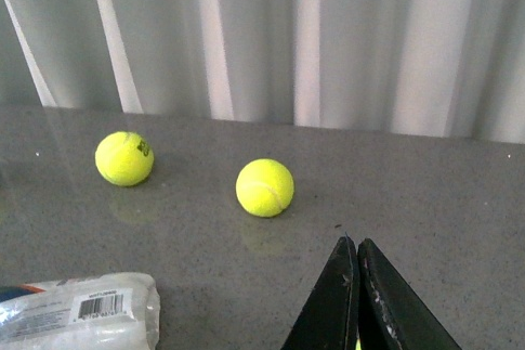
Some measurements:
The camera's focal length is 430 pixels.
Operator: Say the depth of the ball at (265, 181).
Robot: Roughly 48.3 cm.
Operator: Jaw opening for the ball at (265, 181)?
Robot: 6.6 cm, roughly.
